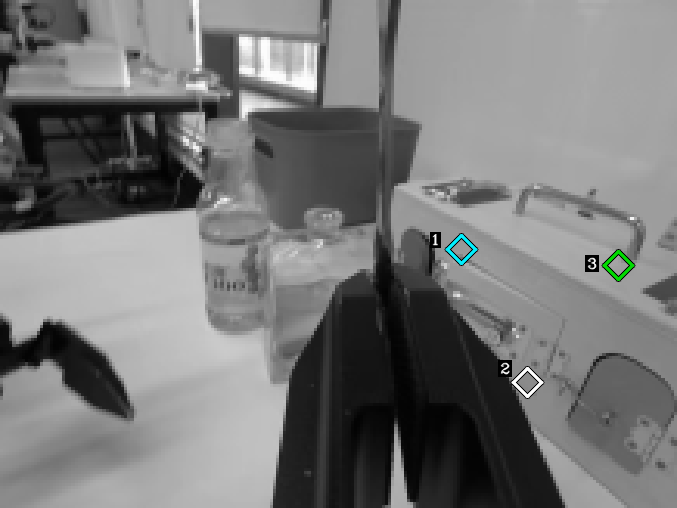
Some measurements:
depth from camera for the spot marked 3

The camera is 29.5 cm from the spot marked 3.

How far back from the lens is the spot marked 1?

36.3 cm.

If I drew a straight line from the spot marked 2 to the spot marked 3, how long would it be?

Around 10.9 cm, point to point.

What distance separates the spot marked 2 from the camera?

Roughly 31.6 cm.

